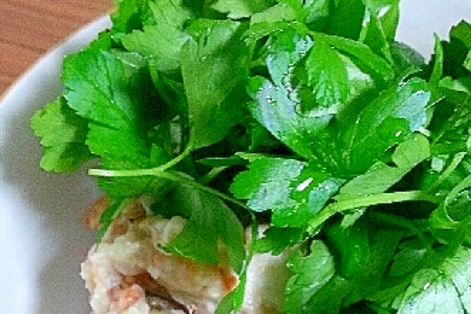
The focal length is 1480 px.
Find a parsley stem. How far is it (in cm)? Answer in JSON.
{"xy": [167, 176], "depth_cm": 28.6}
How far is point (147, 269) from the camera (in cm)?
30.9
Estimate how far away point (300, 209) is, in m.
0.273
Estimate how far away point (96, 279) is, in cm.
31.2
